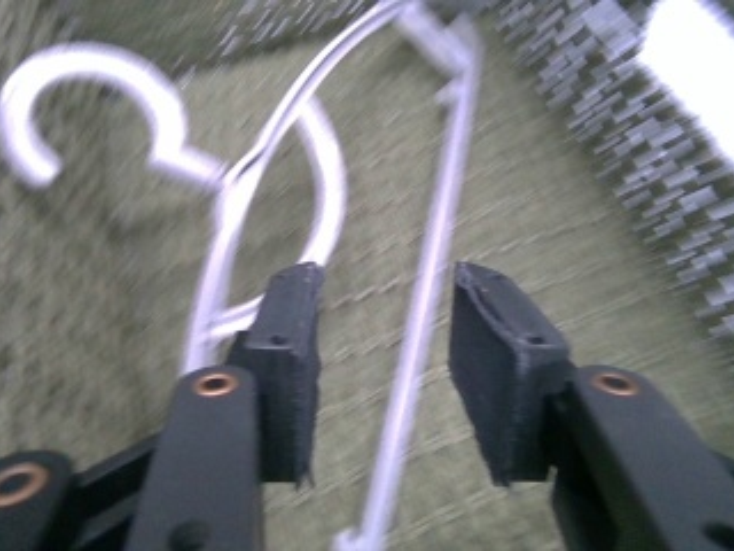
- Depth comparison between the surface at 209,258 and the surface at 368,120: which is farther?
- the surface at 368,120
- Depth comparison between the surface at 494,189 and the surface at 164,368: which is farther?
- the surface at 494,189
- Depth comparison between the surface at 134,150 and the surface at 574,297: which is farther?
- the surface at 134,150
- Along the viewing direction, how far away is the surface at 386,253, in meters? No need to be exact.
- 0.25 m
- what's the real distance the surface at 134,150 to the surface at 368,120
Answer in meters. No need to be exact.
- 0.14 m
